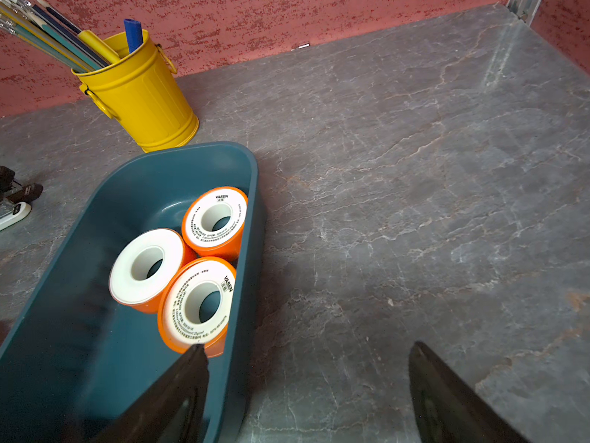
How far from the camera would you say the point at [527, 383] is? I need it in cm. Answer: Close to 15.5 cm.
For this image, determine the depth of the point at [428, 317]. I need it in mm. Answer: Around 186 mm.
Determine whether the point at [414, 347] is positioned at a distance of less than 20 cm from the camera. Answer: yes
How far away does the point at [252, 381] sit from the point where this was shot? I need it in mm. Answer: Somewhere near 190 mm.
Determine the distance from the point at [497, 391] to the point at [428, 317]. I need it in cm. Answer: I get 5.4 cm.
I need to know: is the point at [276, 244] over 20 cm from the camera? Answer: yes
